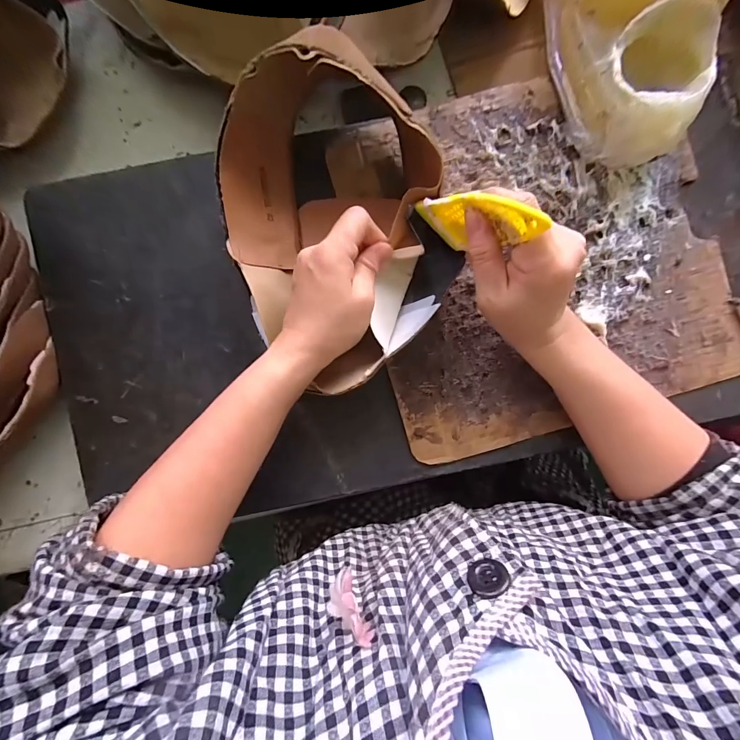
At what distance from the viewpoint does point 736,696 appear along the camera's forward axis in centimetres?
14.4

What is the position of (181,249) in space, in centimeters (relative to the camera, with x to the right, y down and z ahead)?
(-16.0, -10.2, 30.7)

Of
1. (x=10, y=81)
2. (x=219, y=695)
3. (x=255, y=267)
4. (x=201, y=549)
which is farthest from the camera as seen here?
(x=10, y=81)

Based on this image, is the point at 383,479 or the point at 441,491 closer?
the point at 383,479

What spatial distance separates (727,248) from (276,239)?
37.6cm

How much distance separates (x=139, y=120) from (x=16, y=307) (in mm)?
194

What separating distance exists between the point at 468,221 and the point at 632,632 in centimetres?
23.4

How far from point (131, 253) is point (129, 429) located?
0.484 feet

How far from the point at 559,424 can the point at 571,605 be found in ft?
0.467

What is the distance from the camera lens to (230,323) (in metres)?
0.305

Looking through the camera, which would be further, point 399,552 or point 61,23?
point 61,23

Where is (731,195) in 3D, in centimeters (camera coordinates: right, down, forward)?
(30.3, -14.6, 30.3)

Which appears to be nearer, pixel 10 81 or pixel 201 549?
pixel 201 549

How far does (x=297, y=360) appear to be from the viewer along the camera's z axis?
0.231 m

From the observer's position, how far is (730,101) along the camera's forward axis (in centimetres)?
30.1

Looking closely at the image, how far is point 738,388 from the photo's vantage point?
0.309m

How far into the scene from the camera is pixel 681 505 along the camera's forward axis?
23.4 cm

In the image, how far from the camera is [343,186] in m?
0.299

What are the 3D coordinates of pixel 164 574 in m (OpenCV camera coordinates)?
(-0.110, 0.109, 0.193)

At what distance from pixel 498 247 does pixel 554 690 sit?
0.209 metres

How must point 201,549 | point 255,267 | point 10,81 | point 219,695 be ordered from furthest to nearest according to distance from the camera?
point 10,81 > point 255,267 > point 201,549 > point 219,695

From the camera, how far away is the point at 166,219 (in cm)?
30.4

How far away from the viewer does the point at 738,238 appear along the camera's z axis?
306 mm
